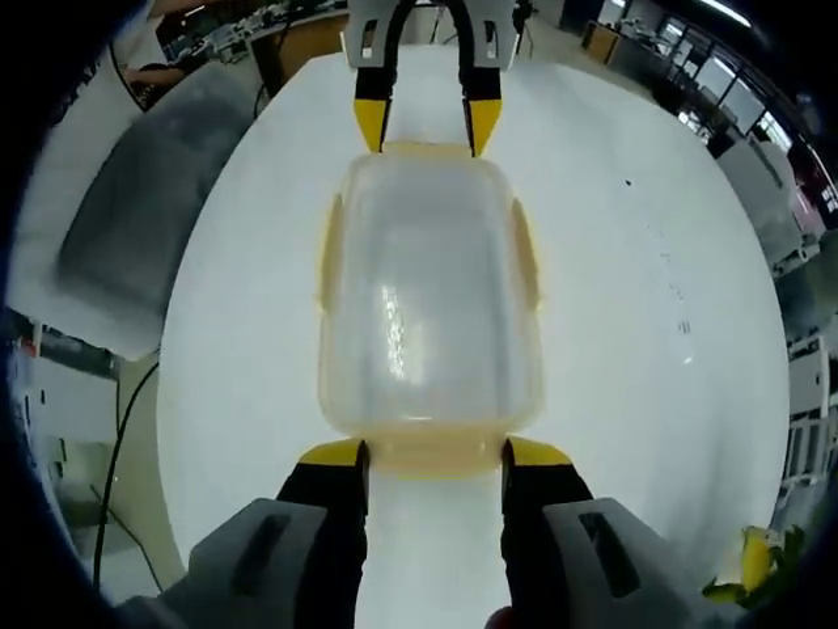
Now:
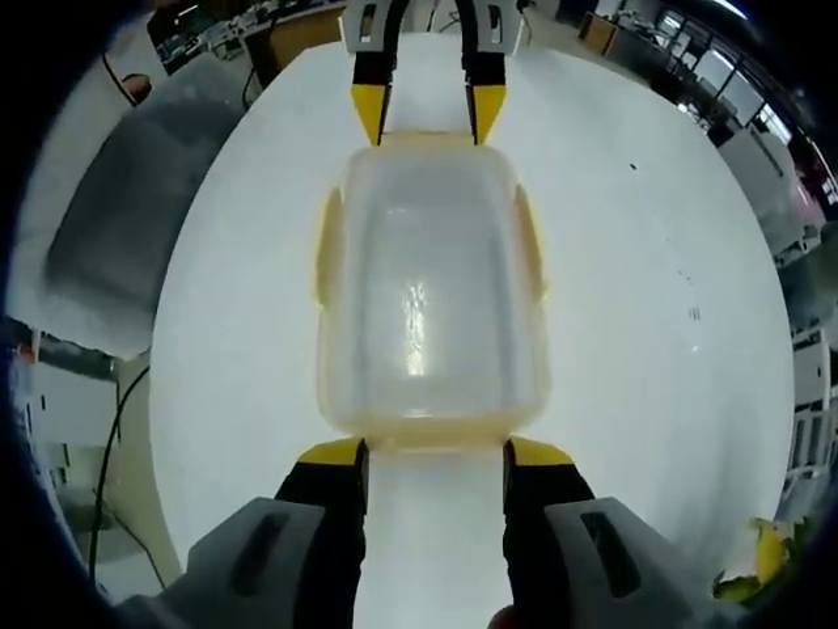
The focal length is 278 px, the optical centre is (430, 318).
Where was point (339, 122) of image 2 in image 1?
[343, 133]
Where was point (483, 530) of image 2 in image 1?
[480, 534]
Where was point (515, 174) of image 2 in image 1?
[510, 188]
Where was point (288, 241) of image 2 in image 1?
[293, 249]
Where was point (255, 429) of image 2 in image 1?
[258, 430]
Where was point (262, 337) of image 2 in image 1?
[266, 341]
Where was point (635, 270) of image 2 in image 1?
[629, 280]
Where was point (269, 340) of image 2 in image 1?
[273, 344]
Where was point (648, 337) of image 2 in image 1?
[641, 345]
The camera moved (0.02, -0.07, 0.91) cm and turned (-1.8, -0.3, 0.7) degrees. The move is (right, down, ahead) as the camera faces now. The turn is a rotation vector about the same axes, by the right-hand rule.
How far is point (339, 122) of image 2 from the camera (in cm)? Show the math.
Same point in image 1: (343, 133)
Lens distortion: too large to triangulate
Depth ≈ 26.5 cm
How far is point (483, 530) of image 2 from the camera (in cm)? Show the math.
Same point in image 1: (480, 534)
Lens distortion: too large to triangulate
Depth ≈ 15.7 cm
